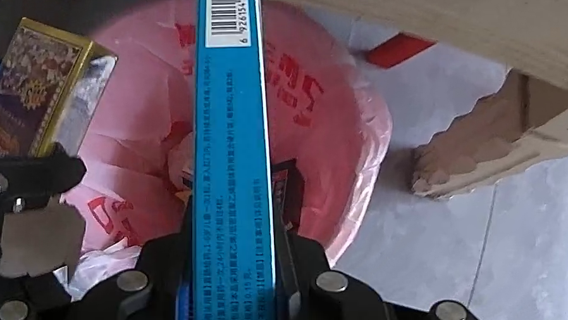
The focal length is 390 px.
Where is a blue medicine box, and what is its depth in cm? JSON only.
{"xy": [231, 139], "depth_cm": 9.7}
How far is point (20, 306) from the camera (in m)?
0.06
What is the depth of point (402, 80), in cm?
55.8
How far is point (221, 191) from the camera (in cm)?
9.1
